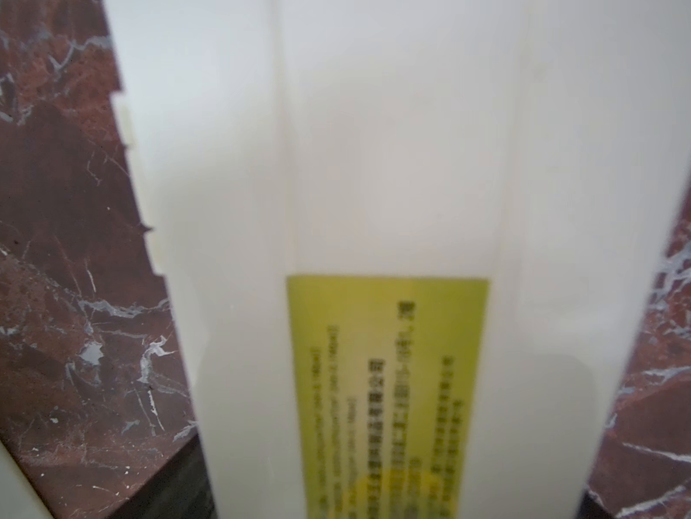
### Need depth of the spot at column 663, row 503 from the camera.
16.0 centimetres.

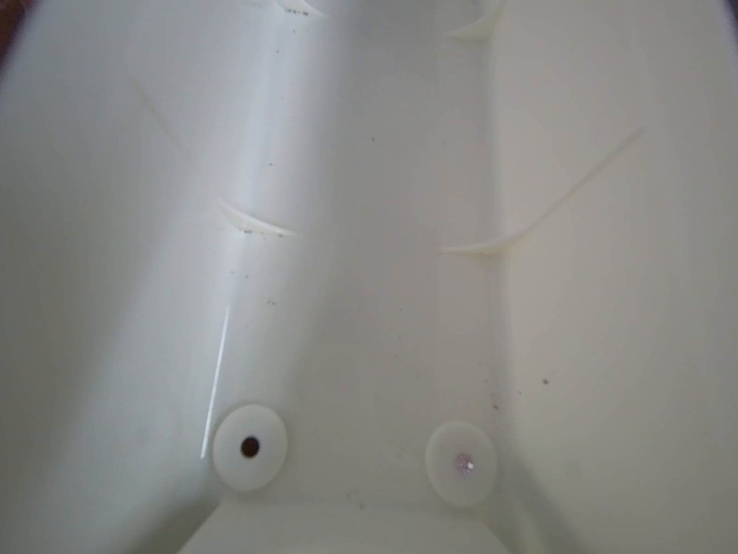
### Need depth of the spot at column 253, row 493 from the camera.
10.9 centimetres.

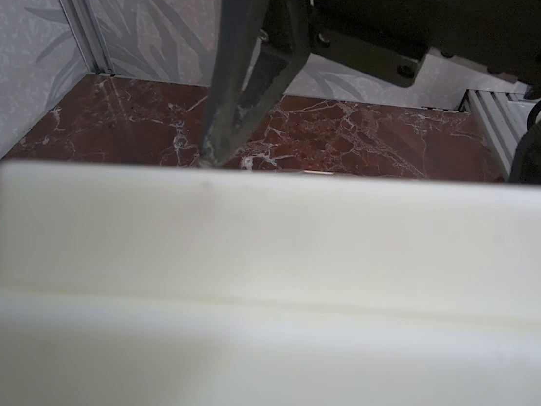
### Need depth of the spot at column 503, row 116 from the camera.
53.5 centimetres.

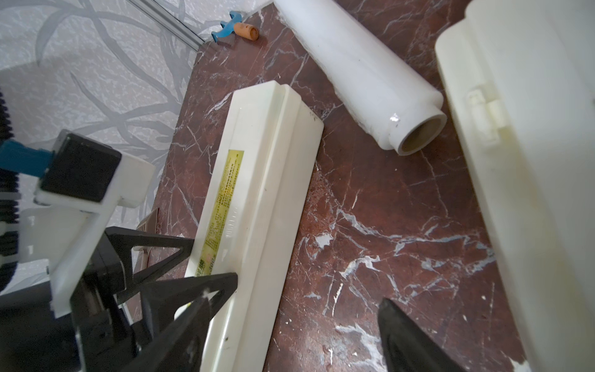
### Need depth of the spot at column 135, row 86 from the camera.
57.0 centimetres.

